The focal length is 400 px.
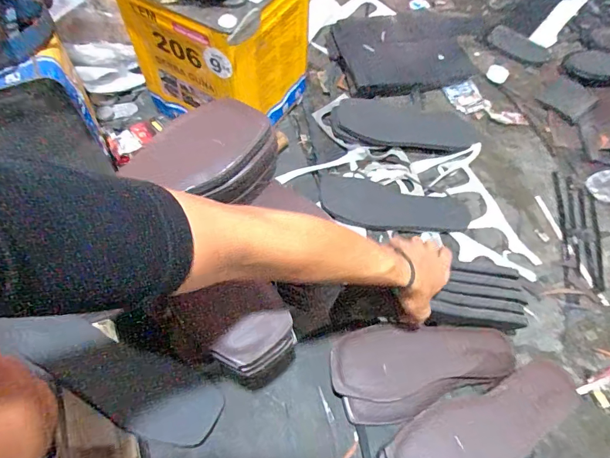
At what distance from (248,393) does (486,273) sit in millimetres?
377

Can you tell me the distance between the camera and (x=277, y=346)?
1.408ft

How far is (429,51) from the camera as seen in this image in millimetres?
915

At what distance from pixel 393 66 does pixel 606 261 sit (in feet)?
1.83

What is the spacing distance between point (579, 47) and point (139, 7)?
3.070ft

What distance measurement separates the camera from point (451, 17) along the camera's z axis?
994mm

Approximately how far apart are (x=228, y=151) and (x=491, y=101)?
678 millimetres

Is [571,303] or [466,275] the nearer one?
[466,275]

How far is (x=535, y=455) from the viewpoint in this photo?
0.53 metres

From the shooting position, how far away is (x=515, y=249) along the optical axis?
0.69m

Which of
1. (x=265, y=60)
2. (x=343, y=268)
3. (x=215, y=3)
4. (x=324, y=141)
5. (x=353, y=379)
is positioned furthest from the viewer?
(x=324, y=141)

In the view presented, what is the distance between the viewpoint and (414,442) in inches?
18.47

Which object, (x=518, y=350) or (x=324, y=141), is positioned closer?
(x=518, y=350)

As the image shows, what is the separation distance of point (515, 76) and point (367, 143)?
0.42 metres

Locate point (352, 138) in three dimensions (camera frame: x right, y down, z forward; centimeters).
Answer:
(9.5, -18.0, 79.4)

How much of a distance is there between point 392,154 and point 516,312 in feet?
1.19

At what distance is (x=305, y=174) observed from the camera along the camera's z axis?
0.75 meters

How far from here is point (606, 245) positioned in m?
0.70

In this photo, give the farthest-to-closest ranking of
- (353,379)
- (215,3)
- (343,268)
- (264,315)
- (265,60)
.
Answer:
(265,60), (215,3), (353,379), (264,315), (343,268)

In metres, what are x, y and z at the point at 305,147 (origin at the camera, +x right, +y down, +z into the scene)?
(0.002, -0.161, 0.790)

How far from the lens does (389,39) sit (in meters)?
0.90

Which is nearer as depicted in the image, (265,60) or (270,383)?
(270,383)

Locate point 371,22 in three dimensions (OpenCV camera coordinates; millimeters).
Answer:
(153, -476, 919)
